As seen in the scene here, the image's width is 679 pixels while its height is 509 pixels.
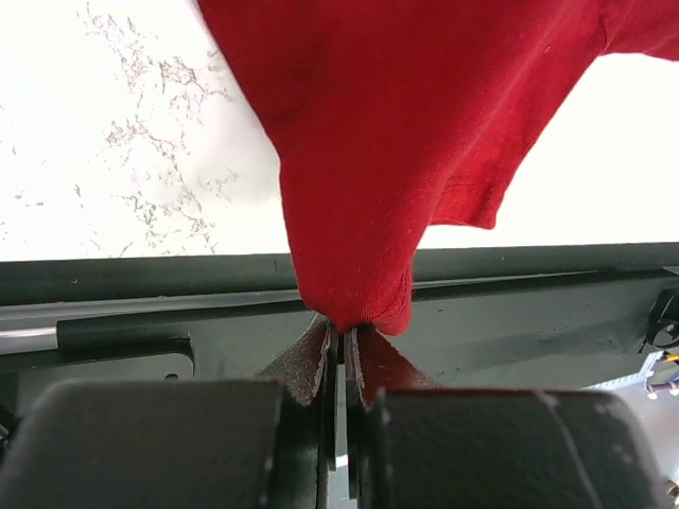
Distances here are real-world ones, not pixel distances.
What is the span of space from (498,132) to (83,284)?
203 millimetres

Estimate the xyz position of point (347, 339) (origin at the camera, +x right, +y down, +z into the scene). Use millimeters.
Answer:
(1, 21, 104)

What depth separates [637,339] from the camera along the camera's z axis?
39.5 cm

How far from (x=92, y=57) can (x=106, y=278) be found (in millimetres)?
83

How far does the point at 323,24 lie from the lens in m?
0.155

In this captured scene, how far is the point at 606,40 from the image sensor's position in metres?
0.207

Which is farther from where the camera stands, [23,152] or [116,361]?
[116,361]

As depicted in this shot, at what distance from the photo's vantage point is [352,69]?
0.161 m

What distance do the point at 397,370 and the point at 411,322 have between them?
0.560 feet

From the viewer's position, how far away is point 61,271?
0.525 feet

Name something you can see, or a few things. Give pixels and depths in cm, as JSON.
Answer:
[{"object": "cloth", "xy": [393, 138], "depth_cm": 16.5}]

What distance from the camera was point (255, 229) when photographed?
0.184m

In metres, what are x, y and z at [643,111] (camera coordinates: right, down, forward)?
(0.190, -0.092, 0.262)

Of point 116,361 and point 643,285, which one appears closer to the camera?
point 116,361

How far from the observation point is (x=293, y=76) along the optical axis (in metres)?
0.161

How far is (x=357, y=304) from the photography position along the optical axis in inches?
4.86

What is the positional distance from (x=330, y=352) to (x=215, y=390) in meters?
0.062
